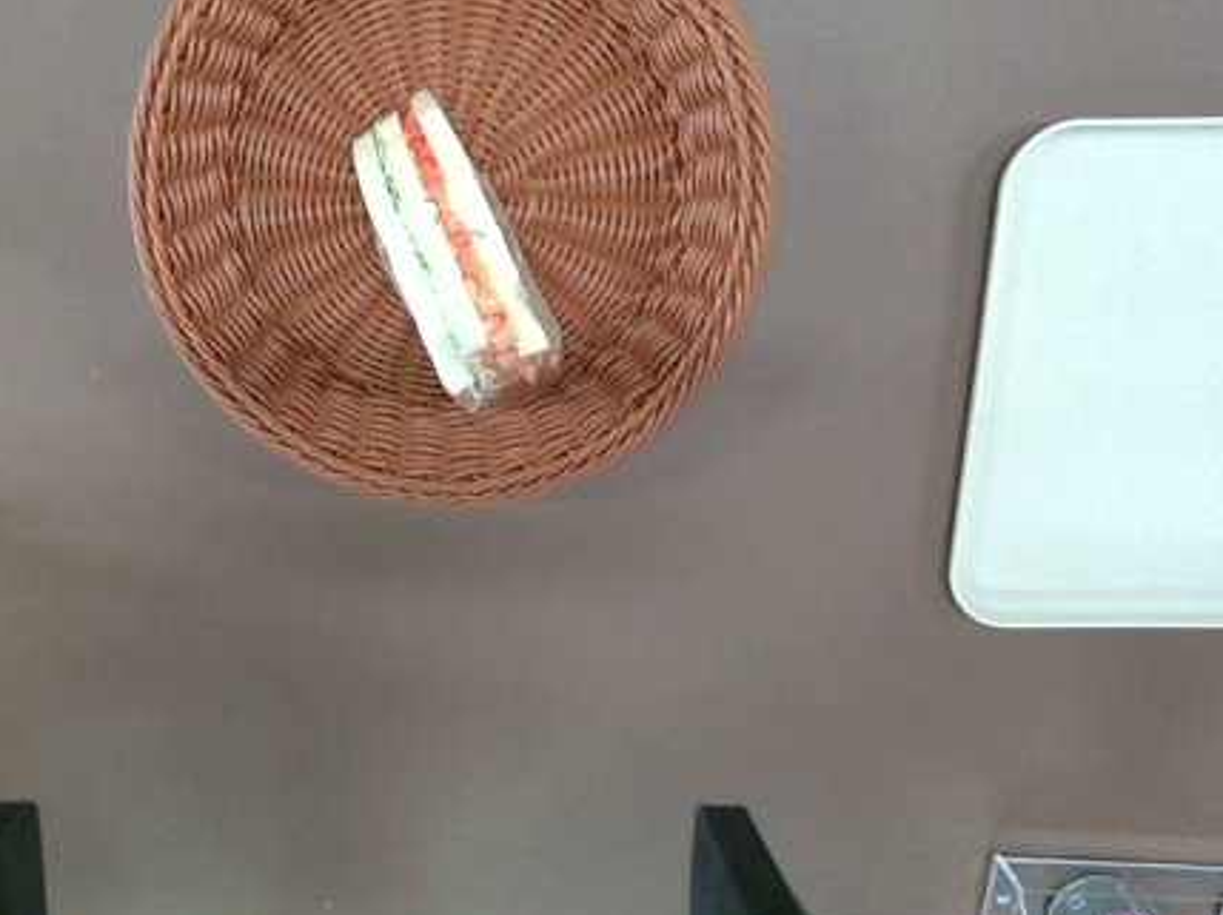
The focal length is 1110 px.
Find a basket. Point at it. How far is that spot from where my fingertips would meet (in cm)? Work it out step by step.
Where the fingertips would meet: at (376, 822), depth: about 16.3 cm
Basket: at (223, 112), depth: about 53.3 cm
Ahead = object depth - fingertip depth = 53.3 - 16.3 = 37.0 cm
Right of the fingertips: about -10.1 cm
Down from the fingertips: about -22.4 cm
Distance = sqrt(ahead^2 + right^2 + down^2) = sqrt(37.0^2 + (-10.1)^2 + (-22.4)^2) = 44.4 cm
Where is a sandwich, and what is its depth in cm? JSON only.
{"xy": [454, 257], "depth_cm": 47.3}
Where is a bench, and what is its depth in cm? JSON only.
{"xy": [394, 682], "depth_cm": 64.0}
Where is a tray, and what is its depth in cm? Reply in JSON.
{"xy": [1167, 369], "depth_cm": 56.2}
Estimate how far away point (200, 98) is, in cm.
51.7
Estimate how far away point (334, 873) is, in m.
0.683
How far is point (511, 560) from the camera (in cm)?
61.3
